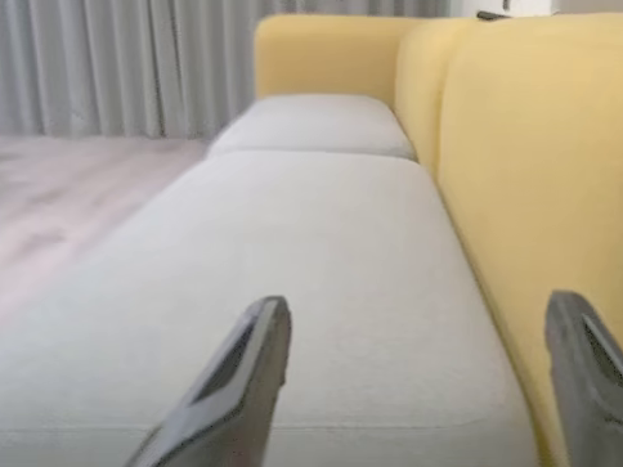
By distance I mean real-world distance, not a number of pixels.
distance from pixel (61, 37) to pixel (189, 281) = 3.20 m
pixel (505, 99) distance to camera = 0.89 m
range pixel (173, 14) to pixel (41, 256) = 2.01 m
